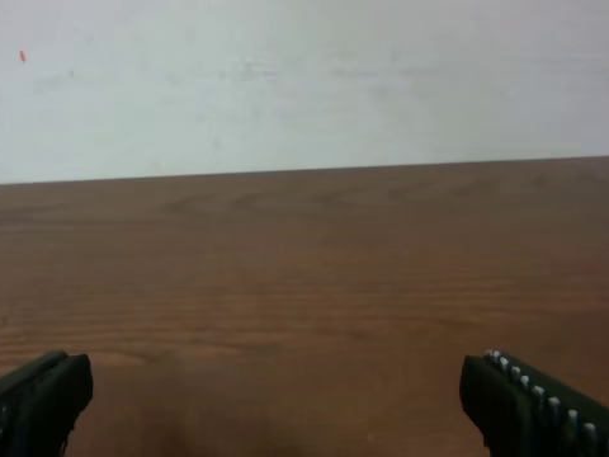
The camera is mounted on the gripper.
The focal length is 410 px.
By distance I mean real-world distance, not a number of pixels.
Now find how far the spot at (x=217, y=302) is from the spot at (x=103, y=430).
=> approx. 14 centimeters
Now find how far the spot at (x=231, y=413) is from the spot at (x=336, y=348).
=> approx. 10 centimeters
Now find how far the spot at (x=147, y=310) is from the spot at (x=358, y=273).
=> approx. 20 centimeters
